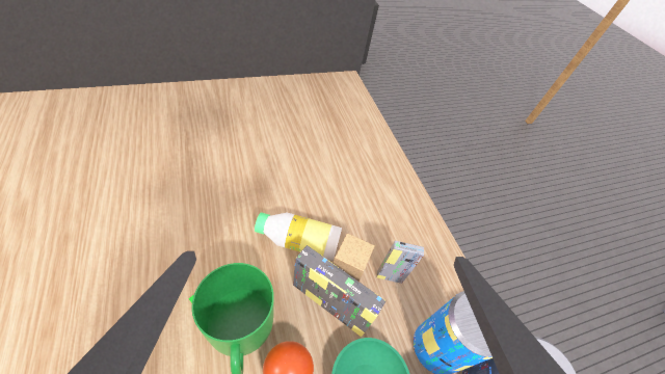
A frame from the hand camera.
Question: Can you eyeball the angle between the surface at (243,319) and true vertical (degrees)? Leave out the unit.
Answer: 90

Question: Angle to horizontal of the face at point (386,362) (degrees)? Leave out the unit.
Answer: 48

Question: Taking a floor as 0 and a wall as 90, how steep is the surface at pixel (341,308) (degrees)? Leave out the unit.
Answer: 90

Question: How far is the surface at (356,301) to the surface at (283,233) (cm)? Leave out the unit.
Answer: 14.6

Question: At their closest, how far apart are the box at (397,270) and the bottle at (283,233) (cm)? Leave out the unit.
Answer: 6.8

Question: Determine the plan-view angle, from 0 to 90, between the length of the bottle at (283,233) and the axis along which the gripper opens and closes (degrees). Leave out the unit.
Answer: 13

